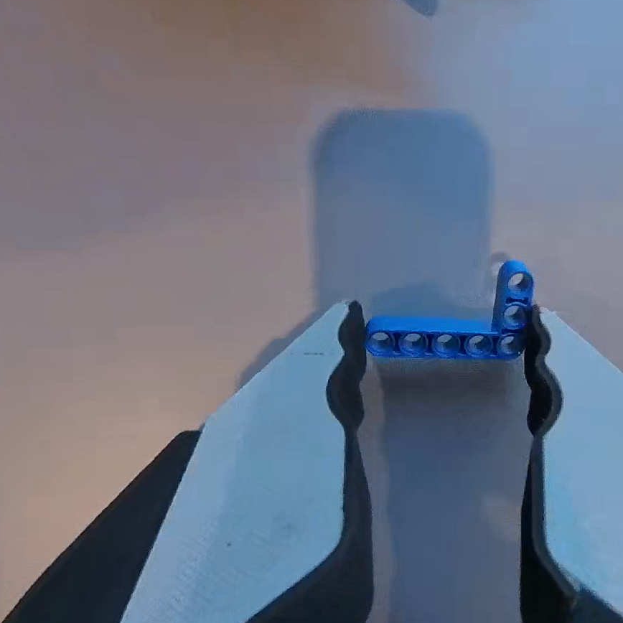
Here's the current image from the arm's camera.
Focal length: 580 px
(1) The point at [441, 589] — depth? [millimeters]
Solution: about 153 millimeters
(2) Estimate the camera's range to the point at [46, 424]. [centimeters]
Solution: about 17.6 centimeters
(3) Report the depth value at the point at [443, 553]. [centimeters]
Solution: about 15.3 centimeters
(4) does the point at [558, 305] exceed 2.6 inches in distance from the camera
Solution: yes
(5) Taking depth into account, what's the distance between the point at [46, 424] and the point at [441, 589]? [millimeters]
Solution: about 118 millimeters
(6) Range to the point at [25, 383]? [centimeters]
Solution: about 17.8 centimeters
